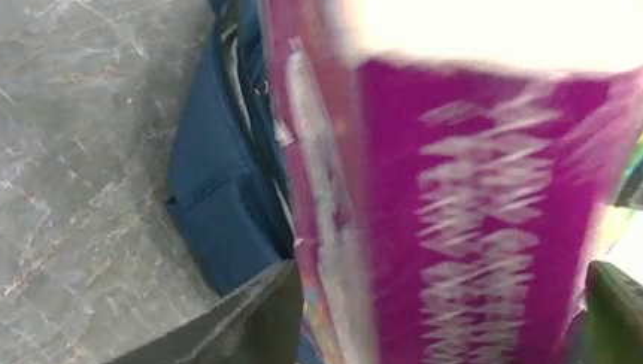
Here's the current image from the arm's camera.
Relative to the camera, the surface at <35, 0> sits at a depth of 0.43 m.
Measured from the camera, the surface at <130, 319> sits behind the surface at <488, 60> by 0.34 m.
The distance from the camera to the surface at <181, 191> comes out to 0.42 m.
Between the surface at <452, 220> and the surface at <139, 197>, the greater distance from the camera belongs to the surface at <139, 197>.
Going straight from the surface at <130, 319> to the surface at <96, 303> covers 0.02 m.
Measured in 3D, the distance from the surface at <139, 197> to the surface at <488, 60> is 0.39 m.
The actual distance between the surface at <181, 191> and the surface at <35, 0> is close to 0.14 m.
